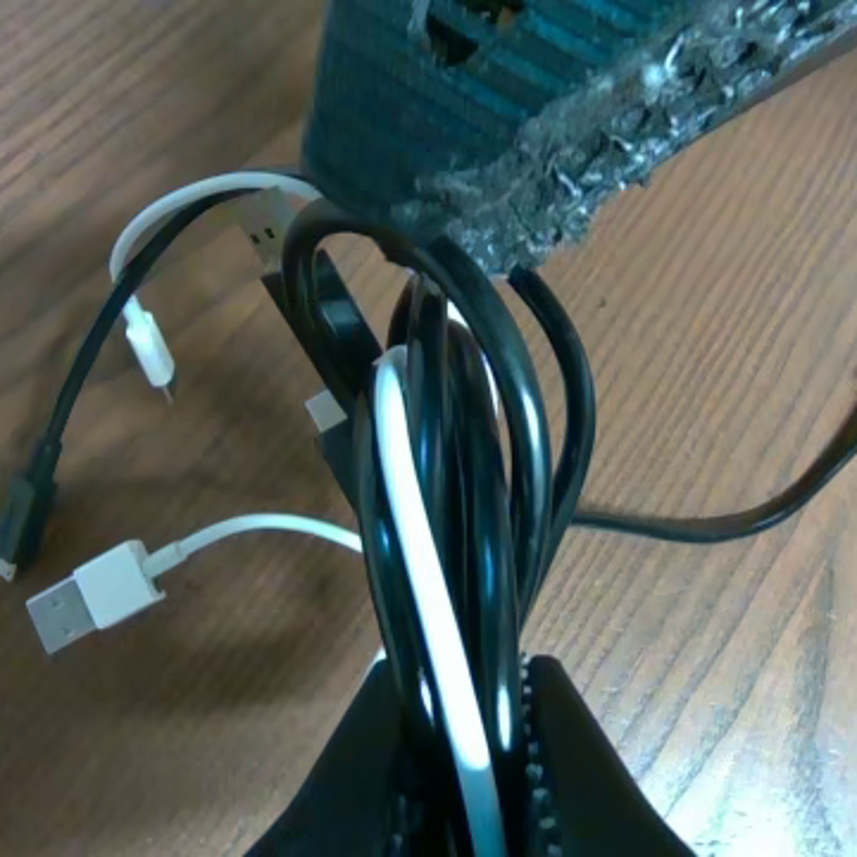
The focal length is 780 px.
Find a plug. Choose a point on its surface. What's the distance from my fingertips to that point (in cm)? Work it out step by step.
Where the fingertips would meet: pixel (463, 702), depth ≈ 9.5 cm
Plug: pixel (110, 591), depth ≈ 15.5 cm
Forward = object depth - fingertip depth = 15.5 - 9.5 = 6.0 cm
Right of the fingertips ≈ -7.1 cm
Down from the fingertips ≈ -0.1 cm
Distance = √(forward² + right² + down²) = √(6.0² + (-7.1)² + (-0.1)²) = 9.3 cm
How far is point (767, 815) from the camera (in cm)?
20.2
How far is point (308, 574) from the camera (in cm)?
20.2
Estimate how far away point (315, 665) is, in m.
0.195
